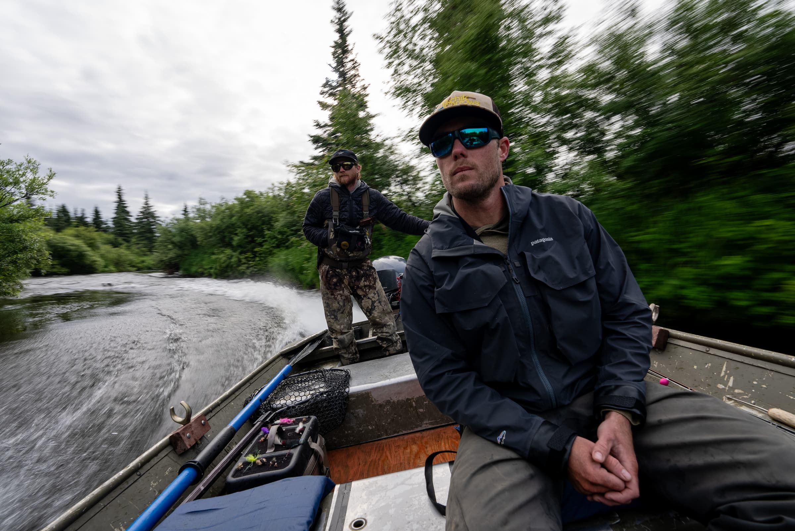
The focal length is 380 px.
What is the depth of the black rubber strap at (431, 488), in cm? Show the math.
Opposite edges: (453, 450), (442, 515)
Actual size ~ 27.4 cm
Size in pixels = sqrt((453 - 442)**2 + (515 - 450)**2) = 66 px
Distance = focal length * actual size / size in pixels = 380 * 27.4 / 66 = 157.8 cm
